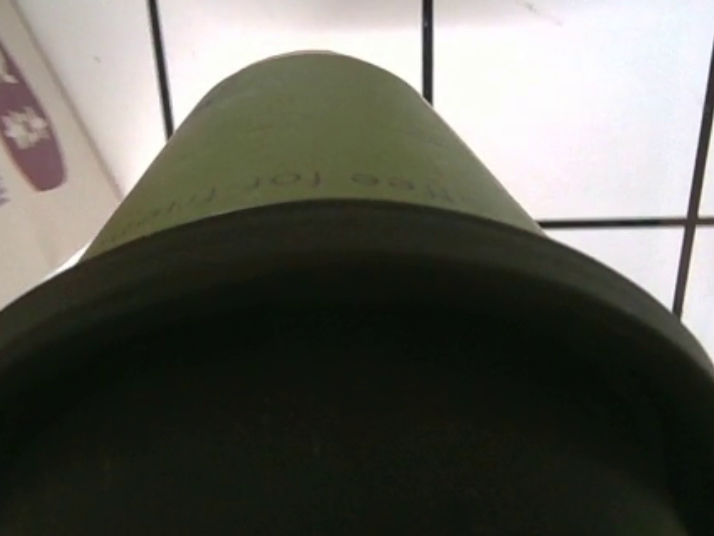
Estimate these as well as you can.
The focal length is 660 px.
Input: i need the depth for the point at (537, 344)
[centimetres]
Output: Approx. 6.9 centimetres
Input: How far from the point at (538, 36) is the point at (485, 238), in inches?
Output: Approx. 7.8 inches
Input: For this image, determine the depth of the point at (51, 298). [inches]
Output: Approx. 2.4 inches
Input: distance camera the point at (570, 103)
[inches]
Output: Approx. 9.6 inches
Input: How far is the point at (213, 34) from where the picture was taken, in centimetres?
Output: Approx. 24.0 centimetres
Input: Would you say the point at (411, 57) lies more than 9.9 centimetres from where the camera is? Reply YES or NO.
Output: YES
